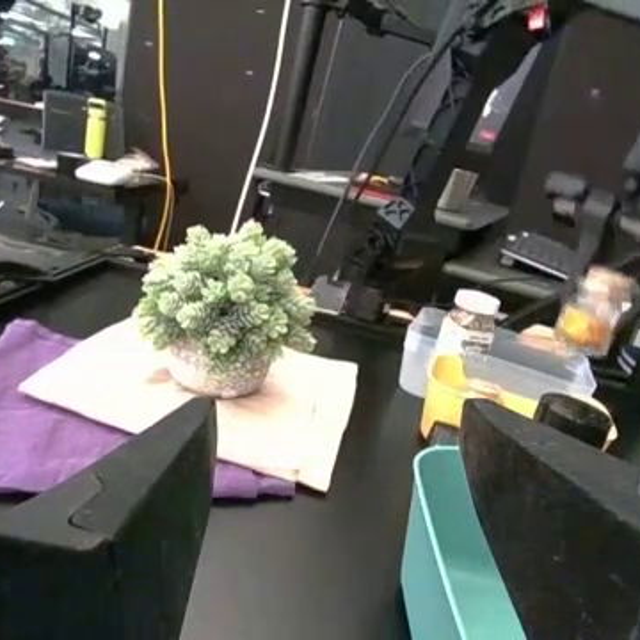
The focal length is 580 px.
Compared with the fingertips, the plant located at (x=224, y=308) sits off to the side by 4.7 centimetres left.
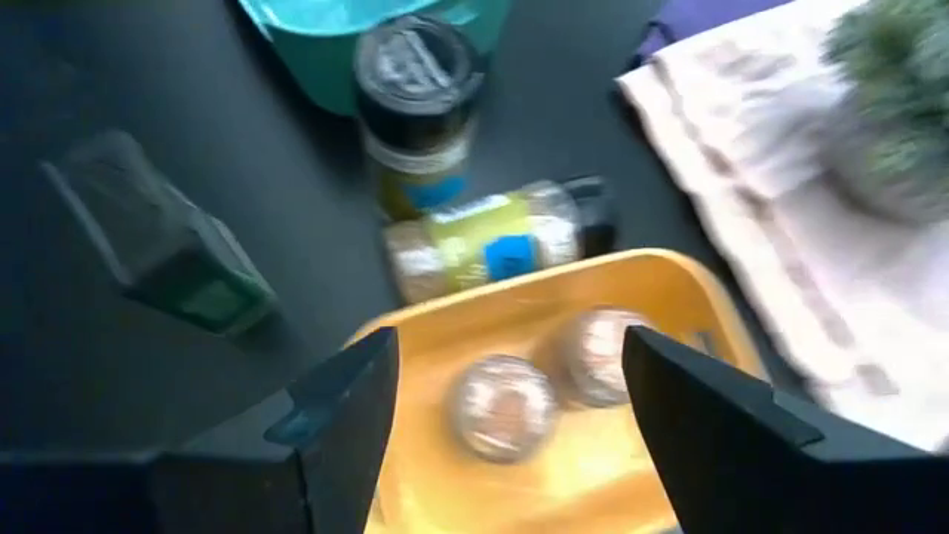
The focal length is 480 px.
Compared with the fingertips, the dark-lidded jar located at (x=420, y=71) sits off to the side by 2.9 centimetres left.
